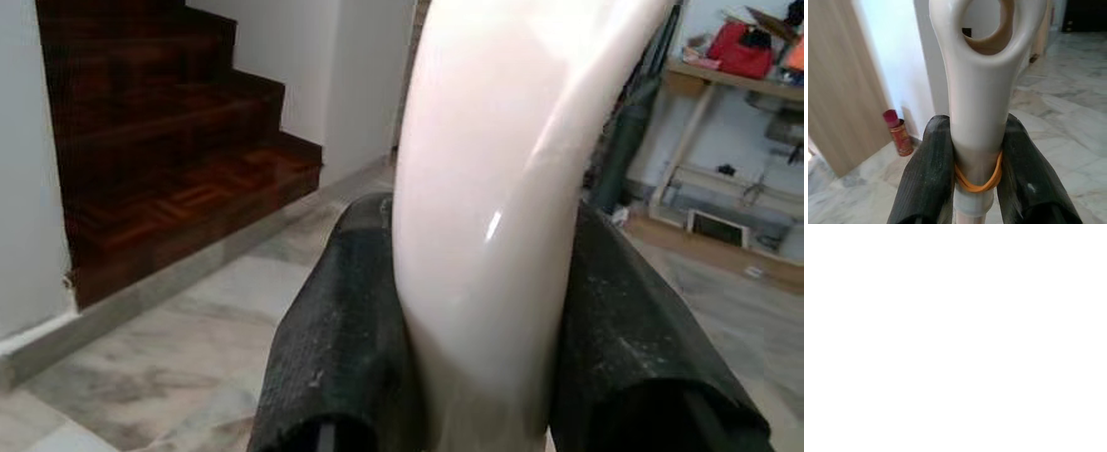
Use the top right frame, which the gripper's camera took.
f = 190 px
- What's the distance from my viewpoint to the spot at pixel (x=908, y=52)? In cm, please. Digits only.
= 93.1
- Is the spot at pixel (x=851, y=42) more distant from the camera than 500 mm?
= Yes.
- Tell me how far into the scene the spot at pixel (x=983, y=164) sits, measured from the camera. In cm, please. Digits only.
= 7.2
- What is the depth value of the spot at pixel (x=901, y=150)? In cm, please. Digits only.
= 122.4
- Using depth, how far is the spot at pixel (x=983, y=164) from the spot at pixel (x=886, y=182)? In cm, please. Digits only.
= 116.5
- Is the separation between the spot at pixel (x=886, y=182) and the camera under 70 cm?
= No.
